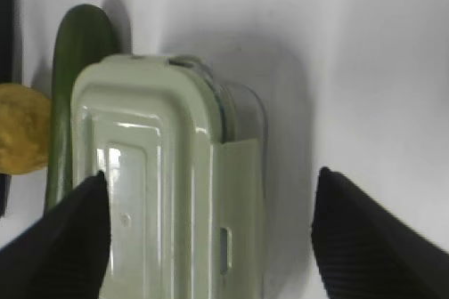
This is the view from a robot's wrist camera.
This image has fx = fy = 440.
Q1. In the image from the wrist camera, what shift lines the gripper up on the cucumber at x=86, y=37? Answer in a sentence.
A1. You'd go 71 mm left and 4 mm up.

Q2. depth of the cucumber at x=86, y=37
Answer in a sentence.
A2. That's 263 mm.

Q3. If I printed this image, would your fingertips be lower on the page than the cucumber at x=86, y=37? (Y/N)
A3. Y.

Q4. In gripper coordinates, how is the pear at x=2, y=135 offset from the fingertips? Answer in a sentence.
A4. You'd move 139 mm left, 66 mm down and 170 mm forward.

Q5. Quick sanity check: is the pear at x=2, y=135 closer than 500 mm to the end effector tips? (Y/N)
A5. Y

